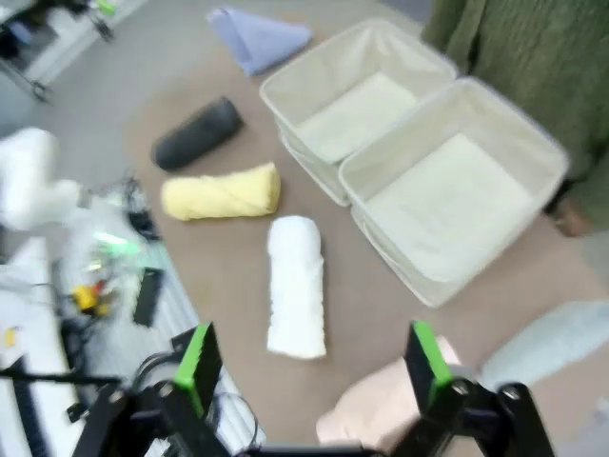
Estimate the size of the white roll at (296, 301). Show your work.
Actual size ≈ 21.2 cm
Edge pixels: (296, 215), (296, 358)
Size in the image = 358 − 215 = 143 px
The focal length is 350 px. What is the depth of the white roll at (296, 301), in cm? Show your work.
Depth = focal length × actual size ÷ size in the image = 350 × 21.2 ÷ 143 = 51.9 cm
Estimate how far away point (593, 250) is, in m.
1.225
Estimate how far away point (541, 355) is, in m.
0.353
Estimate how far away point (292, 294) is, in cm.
49.1
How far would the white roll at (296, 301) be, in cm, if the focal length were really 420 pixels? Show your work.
Depth = focal length × actual size ÷ size in the image = 420 × 21.2 ÷ 143 = 62.3 cm
